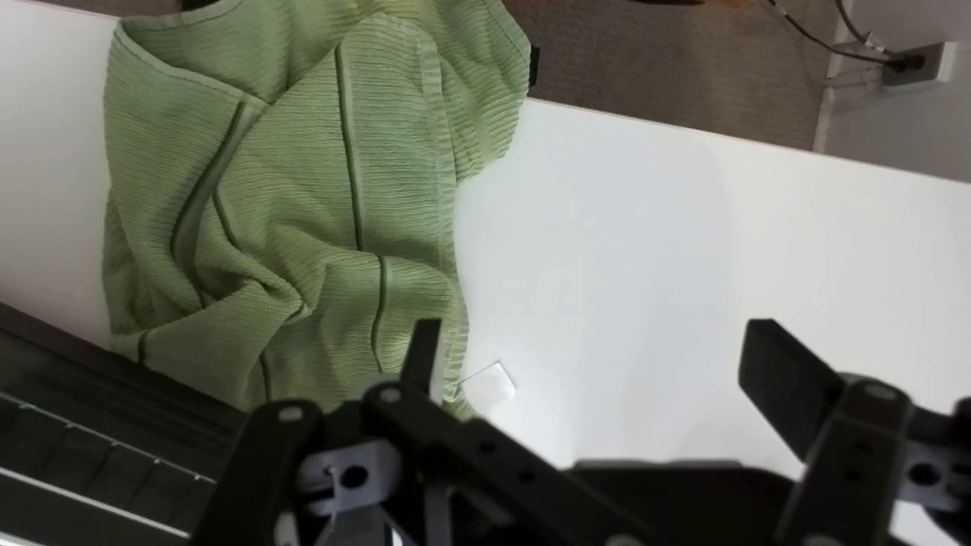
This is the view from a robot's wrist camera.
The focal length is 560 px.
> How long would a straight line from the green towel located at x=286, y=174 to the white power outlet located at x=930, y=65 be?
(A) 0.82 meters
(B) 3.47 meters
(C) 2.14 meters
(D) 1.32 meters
(D) 1.32 meters
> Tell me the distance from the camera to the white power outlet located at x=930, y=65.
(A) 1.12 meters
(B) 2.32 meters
(A) 1.12 meters
